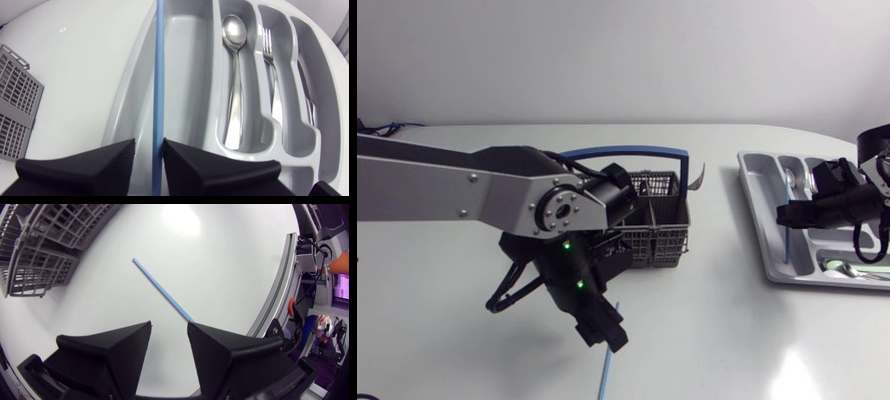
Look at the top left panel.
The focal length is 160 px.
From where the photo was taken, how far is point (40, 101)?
7.55 inches

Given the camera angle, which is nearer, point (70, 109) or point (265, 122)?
point (265, 122)

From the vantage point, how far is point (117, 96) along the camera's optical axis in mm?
137

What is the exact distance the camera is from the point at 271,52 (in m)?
0.214

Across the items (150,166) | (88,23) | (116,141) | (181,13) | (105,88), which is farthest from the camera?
(88,23)

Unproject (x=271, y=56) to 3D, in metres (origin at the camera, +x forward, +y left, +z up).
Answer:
(0.212, -0.155, 0.064)

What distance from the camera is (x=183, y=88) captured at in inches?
7.62

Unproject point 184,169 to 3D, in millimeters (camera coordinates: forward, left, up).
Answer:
(63, -5, -30)

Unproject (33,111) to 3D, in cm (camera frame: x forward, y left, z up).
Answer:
(17.2, 21.4, -2.0)

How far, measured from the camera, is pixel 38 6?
0.407 meters

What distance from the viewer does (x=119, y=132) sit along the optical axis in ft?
0.434

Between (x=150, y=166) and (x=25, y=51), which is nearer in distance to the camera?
(x=150, y=166)

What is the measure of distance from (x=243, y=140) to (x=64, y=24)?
0.426m

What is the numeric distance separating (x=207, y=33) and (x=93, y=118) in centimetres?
19.8

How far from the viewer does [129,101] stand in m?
0.146

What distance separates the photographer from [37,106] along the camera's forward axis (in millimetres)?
182

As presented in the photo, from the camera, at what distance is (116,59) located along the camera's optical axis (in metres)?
0.221

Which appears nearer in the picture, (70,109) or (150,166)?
(150,166)

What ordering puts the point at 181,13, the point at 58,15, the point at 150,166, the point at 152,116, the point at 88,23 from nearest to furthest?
the point at 150,166 < the point at 152,116 < the point at 181,13 < the point at 88,23 < the point at 58,15

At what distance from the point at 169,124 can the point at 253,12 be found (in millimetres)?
202

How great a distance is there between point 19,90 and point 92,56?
13.1 centimetres

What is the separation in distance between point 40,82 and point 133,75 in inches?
7.20

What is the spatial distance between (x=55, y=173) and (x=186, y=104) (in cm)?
16.1
